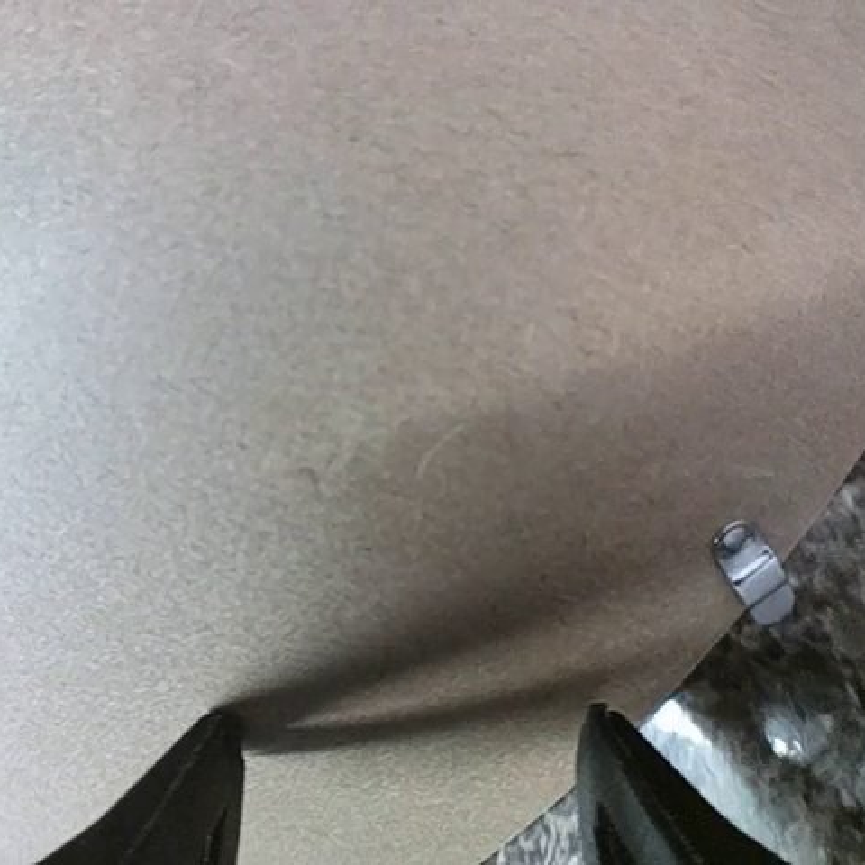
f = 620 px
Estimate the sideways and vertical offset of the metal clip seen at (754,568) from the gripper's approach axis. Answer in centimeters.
5.4 cm to the right and 3.1 cm up.
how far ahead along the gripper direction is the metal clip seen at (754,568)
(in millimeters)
Roughly 6 mm.
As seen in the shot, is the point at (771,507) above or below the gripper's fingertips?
Above.
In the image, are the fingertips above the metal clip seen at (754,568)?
No.
